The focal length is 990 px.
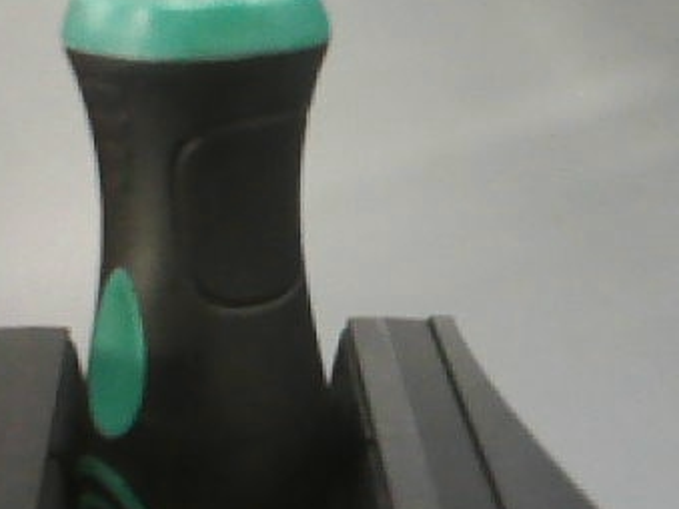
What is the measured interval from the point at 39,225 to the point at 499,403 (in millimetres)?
1460

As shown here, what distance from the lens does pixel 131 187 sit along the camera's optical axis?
0.099 metres

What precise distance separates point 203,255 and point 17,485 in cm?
2.8

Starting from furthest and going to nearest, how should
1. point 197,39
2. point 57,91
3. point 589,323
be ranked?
point 57,91, point 589,323, point 197,39

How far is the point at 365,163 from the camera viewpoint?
159.7 centimetres

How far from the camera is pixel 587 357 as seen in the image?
137.3 cm

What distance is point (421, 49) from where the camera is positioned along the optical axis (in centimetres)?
179.9

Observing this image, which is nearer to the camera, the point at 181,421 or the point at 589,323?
the point at 181,421

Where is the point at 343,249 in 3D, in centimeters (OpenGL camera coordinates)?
(0.6, 0.7, -147.8)

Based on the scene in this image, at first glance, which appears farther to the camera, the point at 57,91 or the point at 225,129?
the point at 57,91

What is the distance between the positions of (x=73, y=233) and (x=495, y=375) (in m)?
0.642

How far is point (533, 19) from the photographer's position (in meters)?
1.869

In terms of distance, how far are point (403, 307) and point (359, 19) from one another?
2.246ft

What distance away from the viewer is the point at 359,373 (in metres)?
0.110

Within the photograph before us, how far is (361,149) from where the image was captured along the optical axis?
1.618 meters

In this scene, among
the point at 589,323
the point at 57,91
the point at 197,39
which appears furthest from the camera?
the point at 57,91

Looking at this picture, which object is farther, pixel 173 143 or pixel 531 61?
pixel 531 61

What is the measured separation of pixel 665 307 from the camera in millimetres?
1433

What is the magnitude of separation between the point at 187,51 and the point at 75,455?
44 mm

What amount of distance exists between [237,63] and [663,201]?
5.092 ft

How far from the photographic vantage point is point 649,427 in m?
1.311

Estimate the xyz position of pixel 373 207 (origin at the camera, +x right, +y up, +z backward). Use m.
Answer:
(0.052, 0.072, -1.537)

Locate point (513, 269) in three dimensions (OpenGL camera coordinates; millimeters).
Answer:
(244, -19, -1465)
